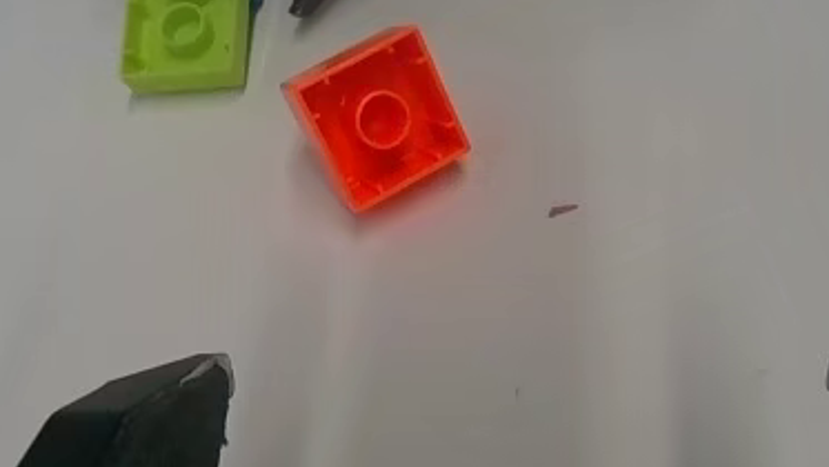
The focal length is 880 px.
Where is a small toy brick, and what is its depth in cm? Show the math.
Position in the image: (376, 110)
Endpoints: (347, 53), (414, 183)
Size in pixels = sqrt((414 - 347)**2 + (183 - 53)**2) = 146 px
Physical size ~ 3.2 cm
Distance = focal length * physical size / size in pixels = 880 * 3.2 / 146 = 19.3 cm
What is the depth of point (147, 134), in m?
0.232
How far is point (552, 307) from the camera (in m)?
0.191
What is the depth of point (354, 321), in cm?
19.6
